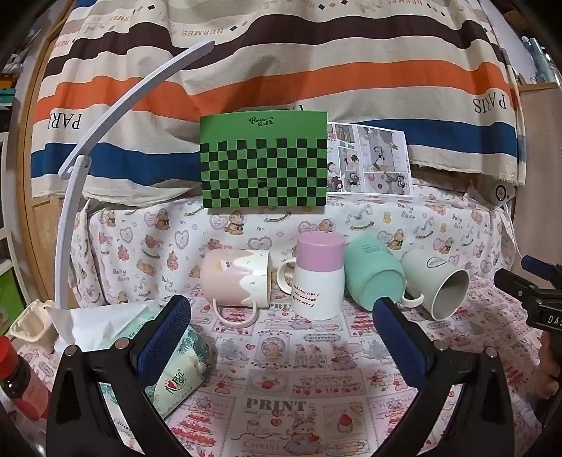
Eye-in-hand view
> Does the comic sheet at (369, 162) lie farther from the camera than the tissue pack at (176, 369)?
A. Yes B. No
A
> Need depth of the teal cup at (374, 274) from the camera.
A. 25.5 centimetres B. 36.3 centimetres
A
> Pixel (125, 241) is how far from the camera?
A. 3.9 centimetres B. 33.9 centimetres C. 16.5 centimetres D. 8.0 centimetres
B
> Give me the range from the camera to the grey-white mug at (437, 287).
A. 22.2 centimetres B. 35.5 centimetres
A
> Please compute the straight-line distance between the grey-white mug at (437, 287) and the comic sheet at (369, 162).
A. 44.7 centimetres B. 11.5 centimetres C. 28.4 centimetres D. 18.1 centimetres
C
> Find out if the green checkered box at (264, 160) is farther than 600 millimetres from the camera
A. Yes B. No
B
